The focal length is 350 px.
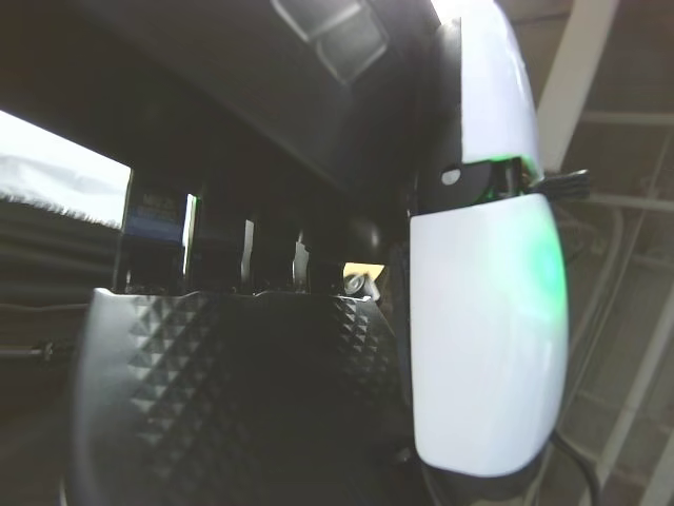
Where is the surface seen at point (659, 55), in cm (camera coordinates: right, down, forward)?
(134.9, -96.2, 144.5)

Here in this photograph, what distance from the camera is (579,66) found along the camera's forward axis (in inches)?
57.70

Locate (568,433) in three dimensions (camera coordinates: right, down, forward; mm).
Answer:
(1216, 860, 1899)

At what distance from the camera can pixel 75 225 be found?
639mm

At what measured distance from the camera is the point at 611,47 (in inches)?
56.06

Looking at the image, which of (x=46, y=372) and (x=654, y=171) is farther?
(x=654, y=171)

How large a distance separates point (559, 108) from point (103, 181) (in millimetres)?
1780

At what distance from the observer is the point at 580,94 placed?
1464mm

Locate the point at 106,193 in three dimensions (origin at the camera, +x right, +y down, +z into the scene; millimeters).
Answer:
(-251, -88, 359)

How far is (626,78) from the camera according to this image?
1486 millimetres

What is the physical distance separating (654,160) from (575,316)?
829 millimetres

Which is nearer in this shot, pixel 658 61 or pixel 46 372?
pixel 46 372

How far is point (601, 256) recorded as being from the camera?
5.794 feet

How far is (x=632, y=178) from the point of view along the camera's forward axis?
156.4 cm

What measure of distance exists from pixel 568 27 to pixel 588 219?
0.880 metres

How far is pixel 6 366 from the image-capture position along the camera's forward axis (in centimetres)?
43.6

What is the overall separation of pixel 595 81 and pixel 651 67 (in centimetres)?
27.6

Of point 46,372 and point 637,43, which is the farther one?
point 637,43

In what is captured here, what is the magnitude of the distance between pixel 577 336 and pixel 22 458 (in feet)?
7.202

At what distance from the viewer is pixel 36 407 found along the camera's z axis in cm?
44.1

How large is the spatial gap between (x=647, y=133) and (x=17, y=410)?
2.199m
